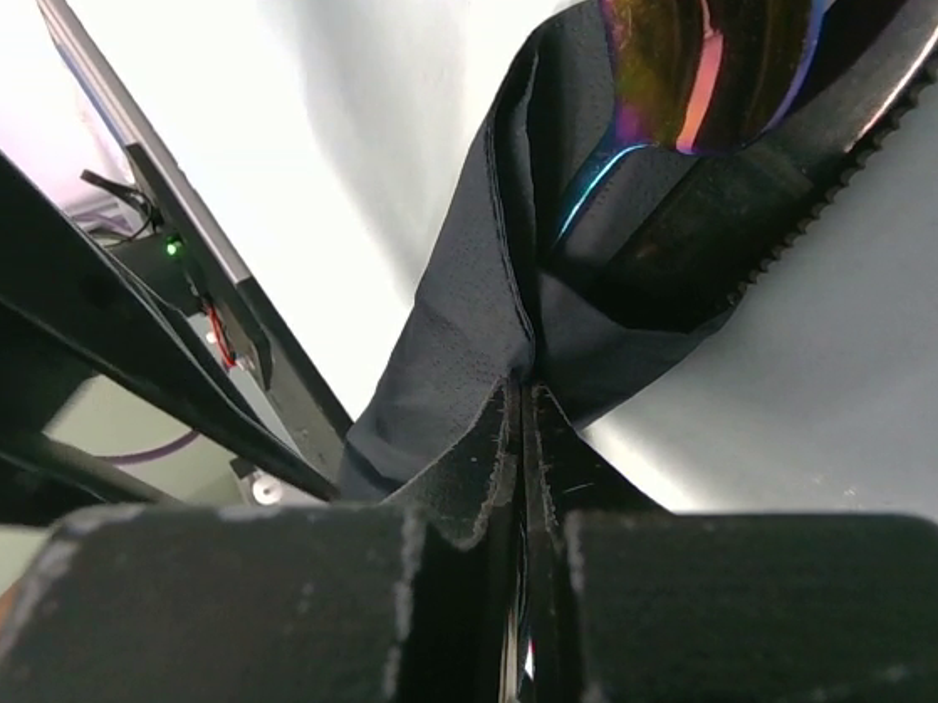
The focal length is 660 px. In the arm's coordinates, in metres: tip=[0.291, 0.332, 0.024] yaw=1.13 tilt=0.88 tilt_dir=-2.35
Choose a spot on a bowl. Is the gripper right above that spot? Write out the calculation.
Bowl: at (707, 9)
Going straight down, the gripper lands at: (568, 363)
Gap right in the image ≈ 0.037 m
Gap up in the image ≈ 0.086 m
Image right, in the arm's axes = (cos(yaw), sin(yaw)) = (cos(1.13), sin(1.13)) = (0.427, 0.904)
Image up, in the arm's axes = (-sin(yaw), cos(yaw)) = (-0.904, 0.427)
Move = gap right × image right + gap up × image up = 0.037 × (0.427, 0.904) + 0.086 × (-0.904, 0.427) = (-0.062, 0.070) m
Target = tip + move = (0.291, 0.332) + (-0.062, 0.070) = (0.229, 0.402) m
Length of the move = √((-0.062)² + 0.070²) = 0.094 m
Lined up (within 0.02 m)? 0.094 ≥ 0.02, so no
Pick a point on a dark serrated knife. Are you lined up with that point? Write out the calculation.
Dark serrated knife: at (900, 26)
Going straight down, the gripper lands at: (568, 363)
Gap right in the image ≈ 0.055 m
Gap up in the image ≈ 0.086 m
Image right, in the arm's axes = (cos(yaw), sin(yaw)) = (cos(1.13), sin(1.13)) = (0.427, 0.904)
Image up, in the arm's axes = (-sin(yaw), cos(yaw)) = (-0.904, 0.427)
Move = gap right × image right + gap up × image up = 0.055 × (0.427, 0.904) + 0.086 × (-0.904, 0.427) = (-0.054, 0.086) m
Target = tip + move = (0.291, 0.332) + (-0.054, 0.086) = (0.237, 0.418) m
Length of the move = √((-0.054)² + 0.086²) = 0.102 m
Lined up (within 0.02 m)? 0.102 ≥ 0.02, so no
